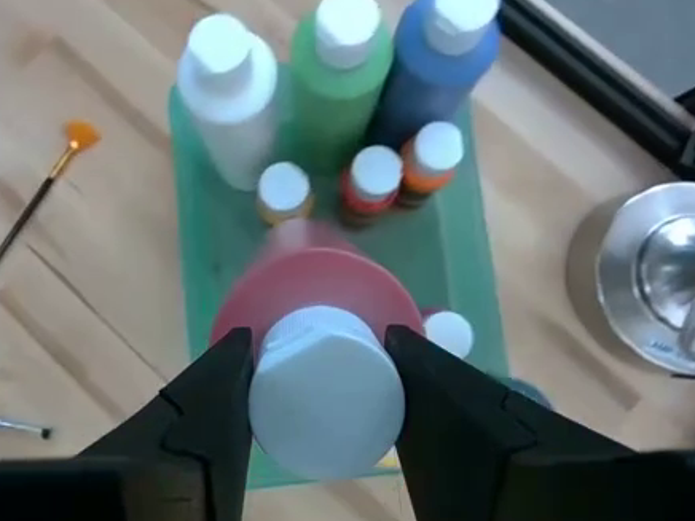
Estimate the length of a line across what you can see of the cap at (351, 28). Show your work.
Actual span: about 2.6 cm
Edge pixels: (316, 26), (376, 31)
Span in the image = sqrt((376 - 316)^2 + (31 - 26)^2) = 60 px
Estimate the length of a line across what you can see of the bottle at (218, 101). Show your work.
Actual span: about 4.4 cm
Edge pixels: (183, 101), (275, 103)
Span in the image = sqrt((275 - 183)^2 + (103 - 101)^2) = 92 px
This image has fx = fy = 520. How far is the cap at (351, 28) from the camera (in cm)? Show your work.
Depth = focal length * actual span / span in the image = 520 * 2.6 / 60 = 22.5 cm
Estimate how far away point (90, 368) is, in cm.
37.2
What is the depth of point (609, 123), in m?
0.379
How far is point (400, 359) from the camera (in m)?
0.093
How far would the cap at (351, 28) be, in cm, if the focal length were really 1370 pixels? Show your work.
Depth = focal length * actual span / span in the image = 1370 * 2.6 / 60 = 59.4 cm
